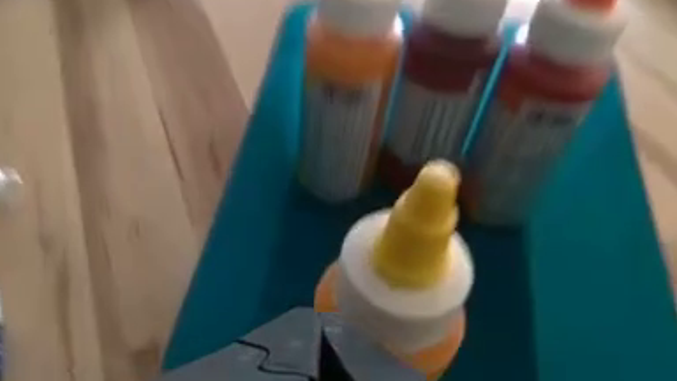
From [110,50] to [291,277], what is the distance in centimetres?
18.2

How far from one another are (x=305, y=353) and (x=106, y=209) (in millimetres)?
186

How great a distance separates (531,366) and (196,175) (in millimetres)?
160

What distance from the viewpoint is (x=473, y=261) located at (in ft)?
0.790

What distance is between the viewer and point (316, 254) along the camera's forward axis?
0.760 ft

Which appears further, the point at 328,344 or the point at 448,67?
the point at 448,67

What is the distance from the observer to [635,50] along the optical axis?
1.191 feet

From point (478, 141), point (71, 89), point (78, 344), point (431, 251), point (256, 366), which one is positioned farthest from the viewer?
point (71, 89)

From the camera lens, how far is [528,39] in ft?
0.674

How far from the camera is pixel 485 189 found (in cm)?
23.8

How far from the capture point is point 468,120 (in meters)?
0.232

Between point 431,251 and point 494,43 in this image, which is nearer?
point 431,251

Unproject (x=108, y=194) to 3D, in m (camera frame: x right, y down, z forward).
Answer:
(-0.103, 0.002, 0.246)

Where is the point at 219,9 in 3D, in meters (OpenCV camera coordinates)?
(-0.073, -0.110, 0.351)

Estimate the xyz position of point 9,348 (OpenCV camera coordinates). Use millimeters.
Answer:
(-121, 58, 193)

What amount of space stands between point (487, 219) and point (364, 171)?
5.5 centimetres

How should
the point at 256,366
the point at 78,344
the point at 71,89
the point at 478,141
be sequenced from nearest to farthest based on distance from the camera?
1. the point at 256,366
2. the point at 78,344
3. the point at 478,141
4. the point at 71,89

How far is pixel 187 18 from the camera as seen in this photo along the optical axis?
0.341 meters

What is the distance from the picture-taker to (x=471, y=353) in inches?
8.40

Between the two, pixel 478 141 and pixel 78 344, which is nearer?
pixel 78 344

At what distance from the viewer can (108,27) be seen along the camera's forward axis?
1.075 ft

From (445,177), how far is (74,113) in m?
0.233

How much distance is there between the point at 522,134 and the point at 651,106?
0.155 metres
